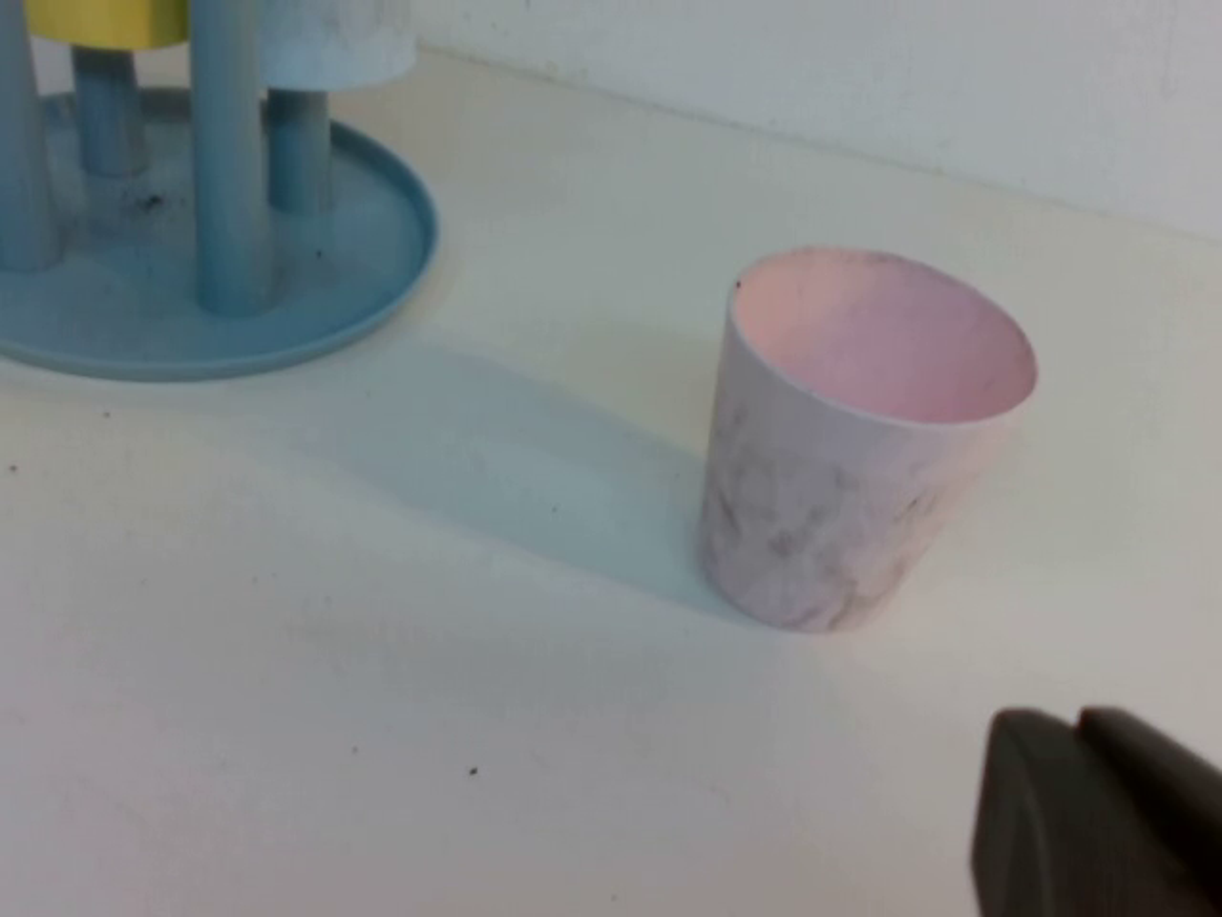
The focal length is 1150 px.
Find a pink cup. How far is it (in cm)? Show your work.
Location: (875, 381)
Endpoints: (844, 628), (894, 257)
Apparent size = sqrt((894 - 844)^2 + (628 - 257)^2) = 374 px
True size ≈ 10.8 cm
Depth = focal length * true size / apparent size = 1150 * 10.8 / 374 = 33.2 cm
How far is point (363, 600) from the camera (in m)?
0.321
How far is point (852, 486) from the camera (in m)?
0.288
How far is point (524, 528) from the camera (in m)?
0.352
